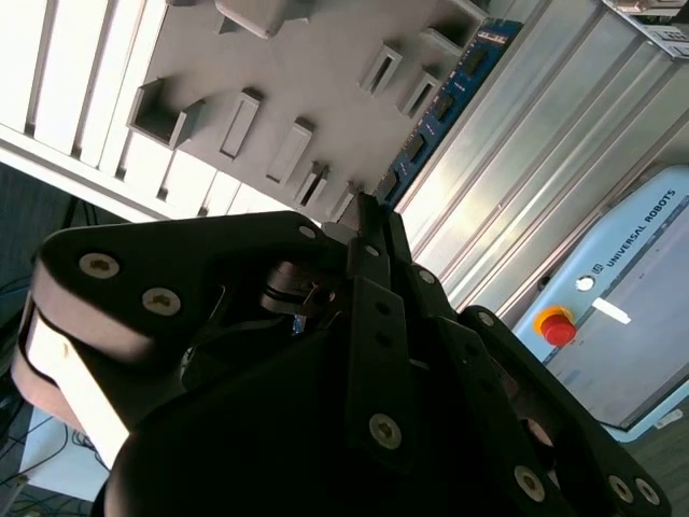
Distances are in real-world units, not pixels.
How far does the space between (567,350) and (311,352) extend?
43.4 cm

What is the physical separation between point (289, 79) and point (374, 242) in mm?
248

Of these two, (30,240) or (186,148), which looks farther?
(30,240)

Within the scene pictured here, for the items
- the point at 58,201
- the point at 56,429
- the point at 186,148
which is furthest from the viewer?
the point at 56,429

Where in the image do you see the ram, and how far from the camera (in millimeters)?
(452,97), 150 millimeters

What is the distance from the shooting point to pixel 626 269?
1.270ft

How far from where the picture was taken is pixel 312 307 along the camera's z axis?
0.12m

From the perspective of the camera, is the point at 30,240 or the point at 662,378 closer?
the point at 662,378

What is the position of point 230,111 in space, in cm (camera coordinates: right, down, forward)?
(-9.1, -11.7, 34.6)

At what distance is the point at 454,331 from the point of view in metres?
0.10

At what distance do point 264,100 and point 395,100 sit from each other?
0.345 ft

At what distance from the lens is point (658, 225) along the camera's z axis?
14.21 inches

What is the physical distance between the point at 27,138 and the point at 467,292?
435 millimetres

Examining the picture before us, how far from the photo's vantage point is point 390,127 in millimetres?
352

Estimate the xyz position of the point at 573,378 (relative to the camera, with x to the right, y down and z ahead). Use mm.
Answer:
(249, 134, 458)

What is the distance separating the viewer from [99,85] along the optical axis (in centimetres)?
34.5

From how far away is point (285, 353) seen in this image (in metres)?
0.08

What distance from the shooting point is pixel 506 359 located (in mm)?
115
